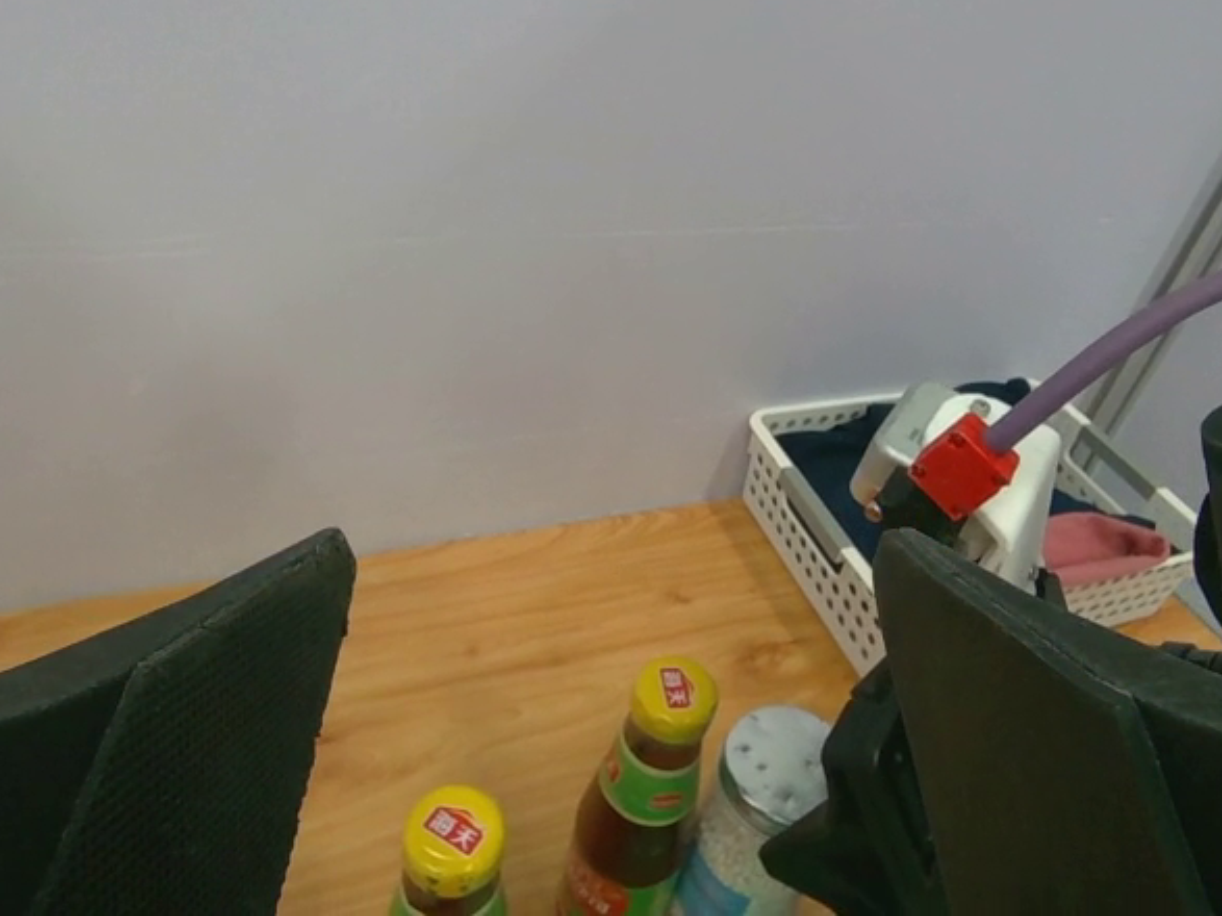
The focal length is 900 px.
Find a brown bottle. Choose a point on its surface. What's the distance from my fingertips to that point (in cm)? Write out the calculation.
Where the fingertips would meet: pixel (615, 537), depth ≈ 14.9 cm
Brown bottle: pixel (631, 827), depth ≈ 36.6 cm
Ahead = object depth − fingertip depth = 36.6 − 14.9 = 21.7 cm
Right of the fingertips ≈ 0.6 cm
Down from the fingertips ≈ 14.6 cm
Straight-line distance = √(ahead² + right² + down²) = √(21.7² + 0.6² + 14.6²) = 26.2 cm
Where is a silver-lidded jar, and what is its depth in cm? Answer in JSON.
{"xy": [771, 771], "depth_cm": 36.5}
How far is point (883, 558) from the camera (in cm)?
14.7
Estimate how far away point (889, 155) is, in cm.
57.8
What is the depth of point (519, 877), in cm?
46.3
